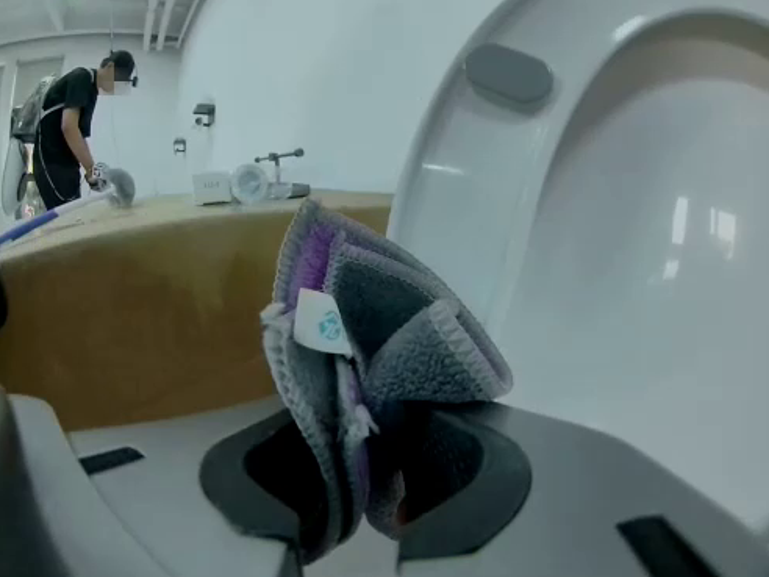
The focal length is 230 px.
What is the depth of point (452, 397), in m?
0.07
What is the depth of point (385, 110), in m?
0.35
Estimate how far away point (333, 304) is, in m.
0.08
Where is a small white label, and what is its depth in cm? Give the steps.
Position in the image: (318, 329)
Endpoints: (320, 349), (331, 297)
Size in pixels = sqrt((331 - 320)^2 + (349 - 297)^2) = 53 px
True size ≈ 1.9 cm
Distance from the camera = focal length * true size / size in pixels = 230 * 1.9 / 53 = 8.2 cm
